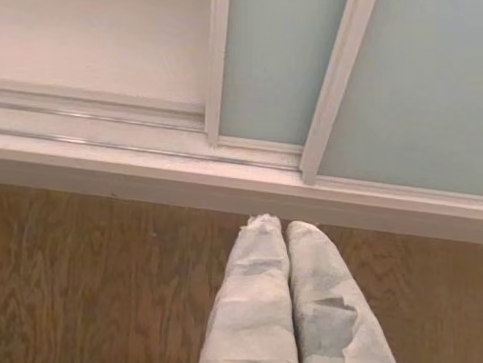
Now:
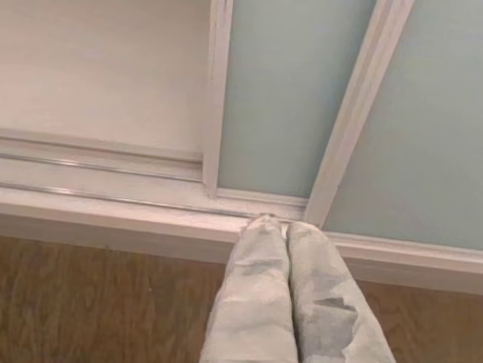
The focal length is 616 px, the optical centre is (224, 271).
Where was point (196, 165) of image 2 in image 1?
[198, 117]
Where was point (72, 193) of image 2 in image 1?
[82, 142]
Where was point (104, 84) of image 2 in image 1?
[110, 42]
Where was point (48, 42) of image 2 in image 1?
[58, 3]
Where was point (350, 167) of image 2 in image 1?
[344, 105]
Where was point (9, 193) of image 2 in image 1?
[21, 142]
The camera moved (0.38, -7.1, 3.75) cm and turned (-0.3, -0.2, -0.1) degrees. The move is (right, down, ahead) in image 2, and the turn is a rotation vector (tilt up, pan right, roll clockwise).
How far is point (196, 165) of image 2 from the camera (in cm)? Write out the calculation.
In image 1: (198, 117)
Lens distortion: small
With the camera's turn undone = (198, 117) rotated by (0.3, 0.2, 0.1) degrees = (200, 114)
Disparity in y = 114 - 165 = -51 px
Pixels from centre = 114 - 271 = -157 px
Depth = (focal length * move down - pixels from centre * move ahead) / disparity = (616 * (-7.1) - (-157) * 3.75) / (-51) = (-4373.6 - (-588.75)) / (-51) = -3784.85 / (-51) = 74.2 cm
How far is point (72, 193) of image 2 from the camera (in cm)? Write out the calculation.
In image 1: (82, 142)
Lens distortion: small
With the camera's turn undone = (82, 142) rotated by (0.3, 0.2, 0.1) degrees = (84, 138)
Disparity in y = 138 - 193 = -55 px
Pixels from centre = 138 - 271 = -133 px
Depth = (focal length * move down - pixels from centre * move ahead) / disparity = (616 * (-7.1) - (-133) * 3.75) / (-55) = (-4373.6 - (-498.75)) / (-55) = -3874.85 / (-55) = 70.5 cm
